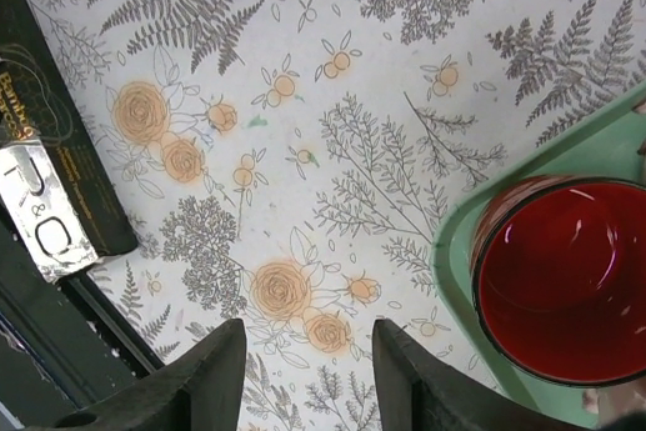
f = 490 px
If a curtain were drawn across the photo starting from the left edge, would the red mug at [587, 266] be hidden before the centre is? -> no
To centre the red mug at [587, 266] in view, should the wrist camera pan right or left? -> right
